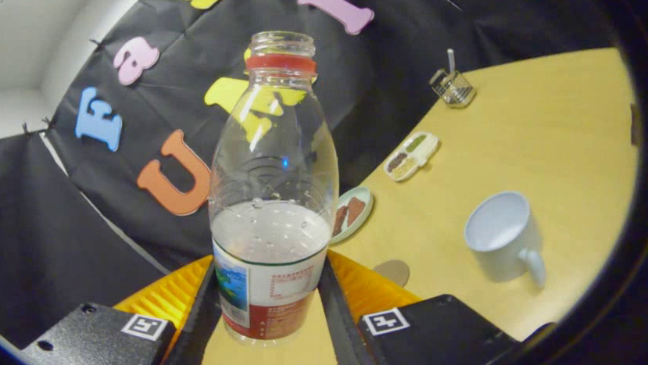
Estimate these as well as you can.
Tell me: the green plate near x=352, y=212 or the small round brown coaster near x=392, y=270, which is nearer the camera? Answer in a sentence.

Of the green plate near x=352, y=212 and the small round brown coaster near x=392, y=270, the lower depth value goes to the small round brown coaster.

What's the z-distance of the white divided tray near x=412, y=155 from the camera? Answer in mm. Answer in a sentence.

The camera sees the white divided tray near x=412, y=155 at a depth of 606 millimetres.

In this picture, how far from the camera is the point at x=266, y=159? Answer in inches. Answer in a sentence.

The camera sees the point at x=266, y=159 at a depth of 3.7 inches.

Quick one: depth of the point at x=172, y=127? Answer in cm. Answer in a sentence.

The estimated depth of the point at x=172, y=127 from the camera is 81.8 centimetres.

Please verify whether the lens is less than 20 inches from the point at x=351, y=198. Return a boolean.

False

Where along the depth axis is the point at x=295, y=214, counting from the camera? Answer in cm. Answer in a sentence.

In camera coordinates, the point at x=295, y=214 has a depth of 10.0 centimetres.

